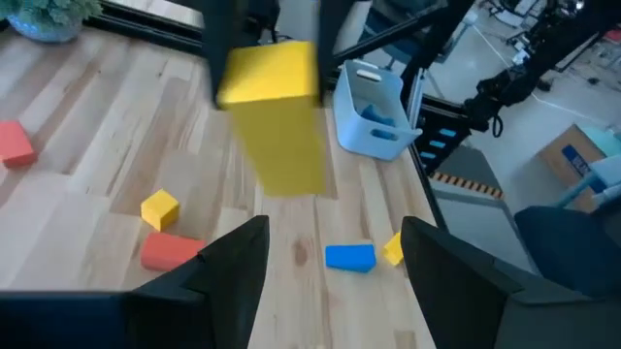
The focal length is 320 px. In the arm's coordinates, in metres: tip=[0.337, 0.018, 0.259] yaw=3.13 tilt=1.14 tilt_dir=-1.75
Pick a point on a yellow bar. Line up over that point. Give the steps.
Yellow bar: pixel (281, 126)
Going straight down, the gripper lands: below the image
Error right in the image ≈ -0.027 m
Error up in the image ≈ 0.031 m
Image right, in the arm's axes = (cos(yaw), sin(yaw)) = (cos(3.13), sin(3.13)) = (-1.000, 0.012)
Image up, in the arm's axes = (-sin(yaw), cos(yaw)) = (-0.012, -1.000)
Move = error right * image right + error up * image up = -0.027 * (-1.000, 0.012) + 0.031 * (-0.012, -1.000) = (0.027, -0.031) m
Goal = tip + move = (0.337, 0.018) + (0.027, -0.031) = (0.364, -0.013) m
Distance to move = sqrt(0.027^2 + (-0.031)^2) = 0.041 m
Already lined up (within 0.02 m)? 0.041 >= 0.02, so no
